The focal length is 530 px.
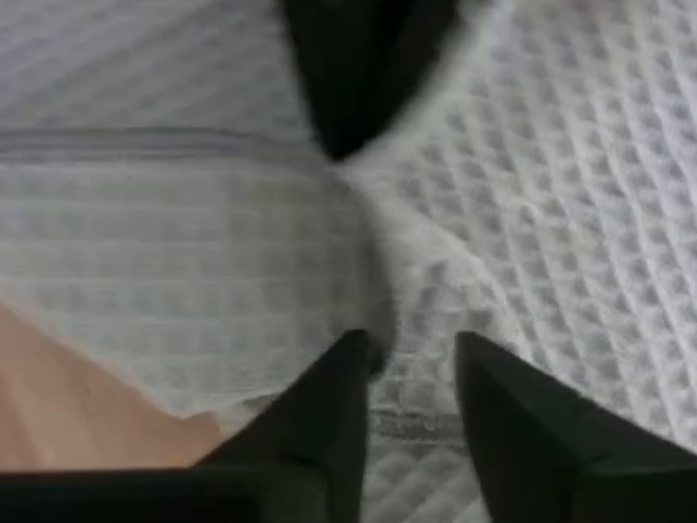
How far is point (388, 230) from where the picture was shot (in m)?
0.123

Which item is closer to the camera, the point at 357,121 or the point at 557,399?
the point at 557,399

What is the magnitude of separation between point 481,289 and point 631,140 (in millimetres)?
51

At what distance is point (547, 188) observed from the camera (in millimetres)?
122

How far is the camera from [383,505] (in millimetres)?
119

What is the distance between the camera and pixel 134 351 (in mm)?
130

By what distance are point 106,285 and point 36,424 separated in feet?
0.123

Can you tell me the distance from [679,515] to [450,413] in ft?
0.258

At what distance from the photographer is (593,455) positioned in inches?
2.34

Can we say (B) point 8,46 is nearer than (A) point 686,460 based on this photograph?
No

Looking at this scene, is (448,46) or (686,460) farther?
(448,46)

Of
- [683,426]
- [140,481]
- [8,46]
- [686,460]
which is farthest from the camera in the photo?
[8,46]

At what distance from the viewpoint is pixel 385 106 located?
4.78 inches

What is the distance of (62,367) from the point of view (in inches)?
5.17

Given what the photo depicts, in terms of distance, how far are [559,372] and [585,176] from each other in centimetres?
4.6

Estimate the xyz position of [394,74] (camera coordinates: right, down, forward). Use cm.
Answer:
(1.1, -4.3, 12.1)

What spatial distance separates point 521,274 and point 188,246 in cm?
7.9

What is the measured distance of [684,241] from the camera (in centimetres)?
11.9

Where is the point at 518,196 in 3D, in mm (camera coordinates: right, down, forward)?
(40, -15, 123)

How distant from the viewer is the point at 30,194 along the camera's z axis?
135 mm

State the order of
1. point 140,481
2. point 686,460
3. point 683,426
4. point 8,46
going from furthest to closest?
point 8,46 > point 683,426 > point 686,460 > point 140,481

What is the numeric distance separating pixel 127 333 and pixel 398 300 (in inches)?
2.60

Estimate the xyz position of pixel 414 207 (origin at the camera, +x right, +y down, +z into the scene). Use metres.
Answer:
(0.016, -0.013, 0.123)
